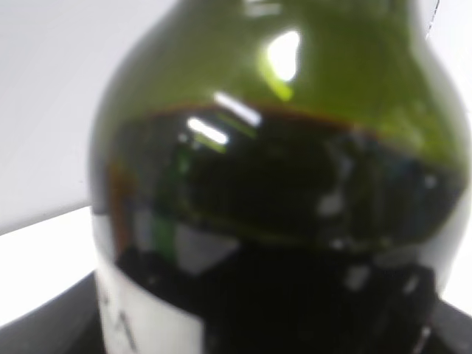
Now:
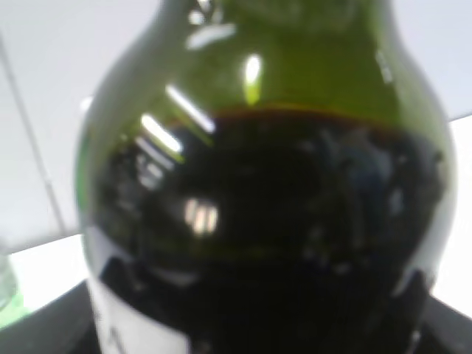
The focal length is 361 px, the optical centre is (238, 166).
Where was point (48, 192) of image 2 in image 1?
out of view
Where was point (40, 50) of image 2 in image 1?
out of view
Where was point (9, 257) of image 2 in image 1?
out of view
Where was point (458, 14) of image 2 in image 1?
out of view
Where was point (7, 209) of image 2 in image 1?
out of view
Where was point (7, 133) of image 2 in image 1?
out of view
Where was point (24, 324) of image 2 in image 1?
on the gripper
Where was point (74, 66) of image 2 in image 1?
out of view
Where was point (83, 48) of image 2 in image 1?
out of view
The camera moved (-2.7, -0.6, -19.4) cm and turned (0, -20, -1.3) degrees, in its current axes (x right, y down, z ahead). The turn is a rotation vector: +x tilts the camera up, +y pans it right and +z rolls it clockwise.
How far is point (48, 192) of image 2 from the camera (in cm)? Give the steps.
Same point in image 1: out of view, so can't triangulate
Depth ≈ 39.9 cm
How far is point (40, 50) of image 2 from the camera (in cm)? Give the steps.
Same point in image 1: out of view, so can't triangulate
Depth ≈ 33.6 cm
